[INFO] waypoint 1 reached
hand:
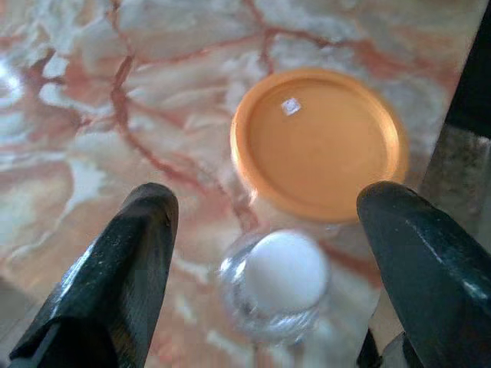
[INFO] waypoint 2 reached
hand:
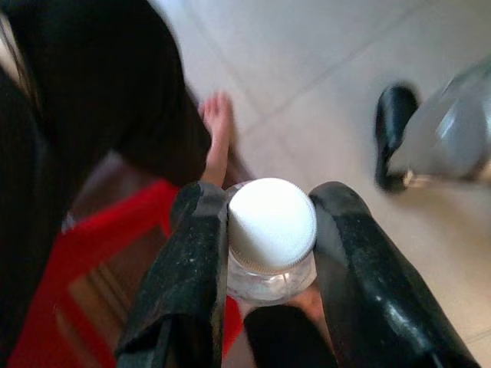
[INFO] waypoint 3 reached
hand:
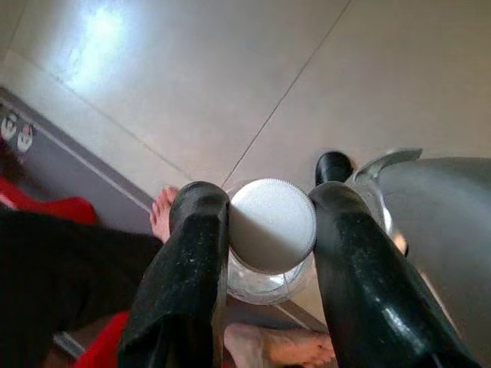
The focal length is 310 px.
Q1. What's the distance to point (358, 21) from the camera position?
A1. about 0.575 meters

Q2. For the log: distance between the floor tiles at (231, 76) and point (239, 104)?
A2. about 0.056 meters

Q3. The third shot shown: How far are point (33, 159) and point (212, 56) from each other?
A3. about 0.500 meters

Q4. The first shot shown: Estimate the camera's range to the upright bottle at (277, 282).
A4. about 0.101 meters

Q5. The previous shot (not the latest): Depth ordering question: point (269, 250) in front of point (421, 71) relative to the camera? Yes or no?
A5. yes

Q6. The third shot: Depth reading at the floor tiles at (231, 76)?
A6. about 0.631 meters

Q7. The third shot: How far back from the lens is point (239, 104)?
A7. about 0.635 meters

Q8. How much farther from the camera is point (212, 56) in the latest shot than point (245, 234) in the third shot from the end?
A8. 0.387 meters

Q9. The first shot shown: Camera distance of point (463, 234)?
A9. about 0.066 meters

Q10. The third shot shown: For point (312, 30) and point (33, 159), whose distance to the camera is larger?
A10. point (33, 159)

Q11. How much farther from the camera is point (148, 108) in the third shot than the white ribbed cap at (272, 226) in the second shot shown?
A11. 0.589 meters

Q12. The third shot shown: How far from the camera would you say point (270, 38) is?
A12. about 0.608 meters

